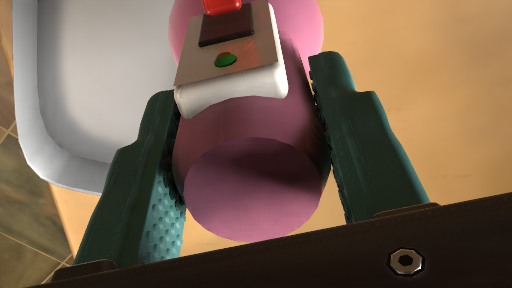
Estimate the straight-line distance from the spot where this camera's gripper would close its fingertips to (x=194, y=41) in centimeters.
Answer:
2.9

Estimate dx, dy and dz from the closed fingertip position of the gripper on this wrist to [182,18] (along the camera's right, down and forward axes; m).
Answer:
(-0.026, -0.033, 0.023)

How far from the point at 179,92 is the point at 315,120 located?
0.113ft

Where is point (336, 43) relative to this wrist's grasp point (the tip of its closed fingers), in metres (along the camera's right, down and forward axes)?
(0.056, -0.051, 0.153)

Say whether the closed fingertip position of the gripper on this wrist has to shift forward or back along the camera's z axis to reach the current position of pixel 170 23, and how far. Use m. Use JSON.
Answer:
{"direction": "forward", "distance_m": 0.035}

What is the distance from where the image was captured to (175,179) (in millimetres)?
119

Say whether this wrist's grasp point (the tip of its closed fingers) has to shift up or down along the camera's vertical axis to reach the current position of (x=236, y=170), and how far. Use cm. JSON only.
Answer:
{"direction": "down", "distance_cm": 2.1}

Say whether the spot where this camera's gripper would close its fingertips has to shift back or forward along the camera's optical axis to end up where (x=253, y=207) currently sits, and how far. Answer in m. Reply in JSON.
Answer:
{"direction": "back", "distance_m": 0.036}

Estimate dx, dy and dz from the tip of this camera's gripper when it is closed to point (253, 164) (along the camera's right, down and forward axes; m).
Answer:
(0.002, 0.020, -0.044)

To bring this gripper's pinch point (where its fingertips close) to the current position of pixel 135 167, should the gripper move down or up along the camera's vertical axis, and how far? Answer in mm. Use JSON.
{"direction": "down", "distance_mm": 21}

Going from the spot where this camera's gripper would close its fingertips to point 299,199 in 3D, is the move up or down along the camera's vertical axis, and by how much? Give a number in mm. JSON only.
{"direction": "down", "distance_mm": 29}

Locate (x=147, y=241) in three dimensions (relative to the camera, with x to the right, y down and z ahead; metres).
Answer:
(-0.023, 0.021, 0.097)

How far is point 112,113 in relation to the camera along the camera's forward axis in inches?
12.92

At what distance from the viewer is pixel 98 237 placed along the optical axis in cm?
9.7

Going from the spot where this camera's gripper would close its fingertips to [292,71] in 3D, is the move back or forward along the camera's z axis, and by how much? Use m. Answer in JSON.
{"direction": "back", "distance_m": 0.020}

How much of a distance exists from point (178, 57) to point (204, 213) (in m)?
0.085

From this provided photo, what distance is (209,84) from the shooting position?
0.361ft

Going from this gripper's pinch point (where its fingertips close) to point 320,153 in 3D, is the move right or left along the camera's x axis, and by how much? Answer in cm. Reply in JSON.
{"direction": "right", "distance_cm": 1.8}

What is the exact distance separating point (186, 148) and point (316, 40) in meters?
0.092

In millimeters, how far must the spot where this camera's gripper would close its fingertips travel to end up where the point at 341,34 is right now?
170
